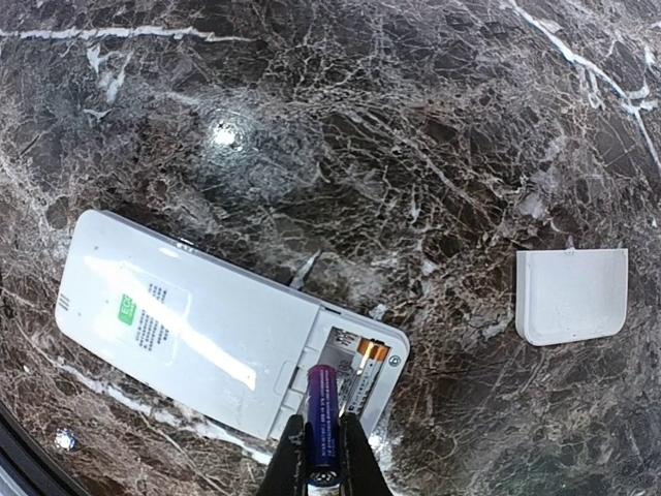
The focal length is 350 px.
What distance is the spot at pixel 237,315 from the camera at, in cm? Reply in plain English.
The camera sees the spot at pixel 237,315 at a depth of 11.4 centimeters.

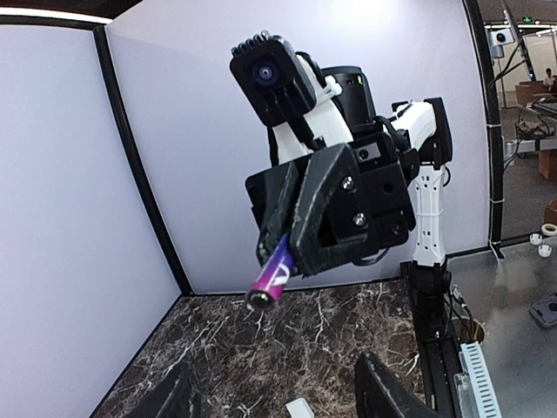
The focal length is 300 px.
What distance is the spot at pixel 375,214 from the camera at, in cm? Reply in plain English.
The camera sees the spot at pixel 375,214 at a depth of 17.3 centimeters.

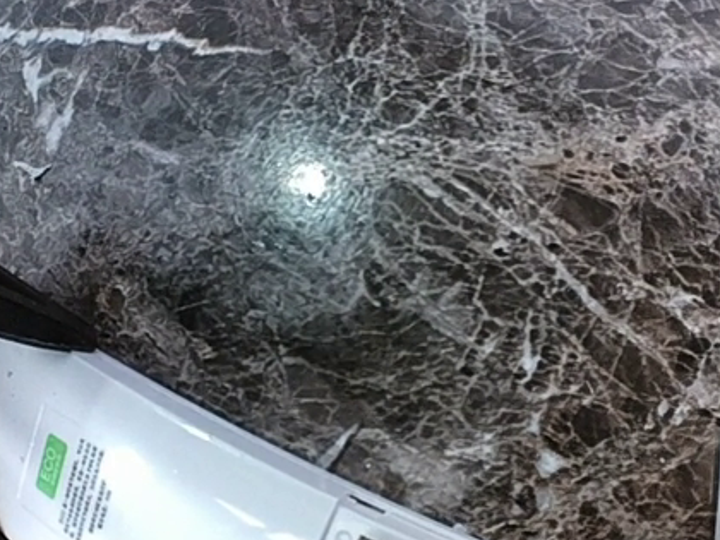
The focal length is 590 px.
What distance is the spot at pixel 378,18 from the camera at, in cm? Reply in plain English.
The camera sees the spot at pixel 378,18 at a depth of 13.8 centimeters.

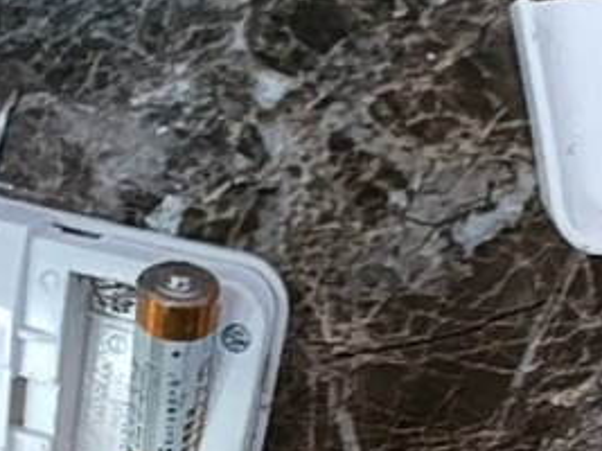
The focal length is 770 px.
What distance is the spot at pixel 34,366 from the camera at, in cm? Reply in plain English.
The camera sees the spot at pixel 34,366 at a depth of 10.5 centimeters.

